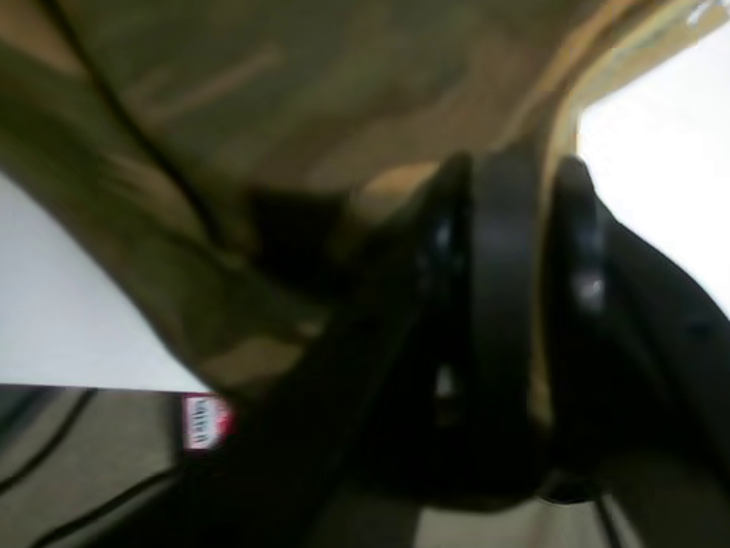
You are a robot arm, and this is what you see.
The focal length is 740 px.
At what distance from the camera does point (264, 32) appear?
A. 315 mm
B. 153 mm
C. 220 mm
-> B
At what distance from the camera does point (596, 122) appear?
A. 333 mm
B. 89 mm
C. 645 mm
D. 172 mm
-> D
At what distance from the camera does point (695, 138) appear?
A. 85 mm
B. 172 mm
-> B
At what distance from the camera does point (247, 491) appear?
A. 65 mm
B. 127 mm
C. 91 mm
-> A
